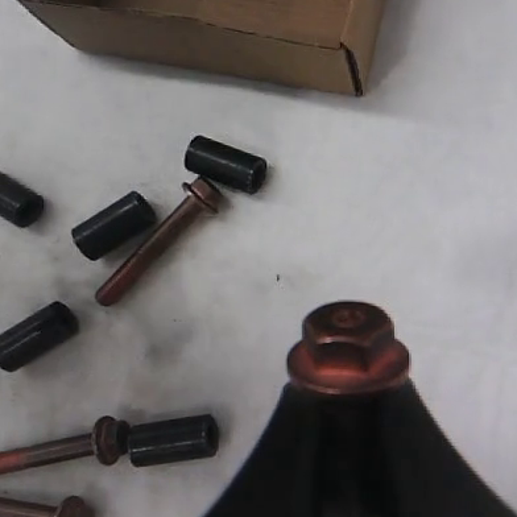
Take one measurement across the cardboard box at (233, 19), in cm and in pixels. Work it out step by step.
Actual span ~ 14.9 cm
Opposite edges: (37, 19), (381, 19)
Span in the image = 381 - 37 = 344 px
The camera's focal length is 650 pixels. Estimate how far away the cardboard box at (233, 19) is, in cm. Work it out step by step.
Distance = focal length * actual span / span in the image = 650 * 14.9 / 344 = 28.2 cm
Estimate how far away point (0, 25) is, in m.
0.321
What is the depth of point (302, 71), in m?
0.279
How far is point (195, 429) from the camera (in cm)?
26.7
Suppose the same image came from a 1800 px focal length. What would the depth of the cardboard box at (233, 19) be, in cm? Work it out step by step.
Distance = focal length * actual span / span in the image = 1800 * 14.9 / 344 = 78.0 cm
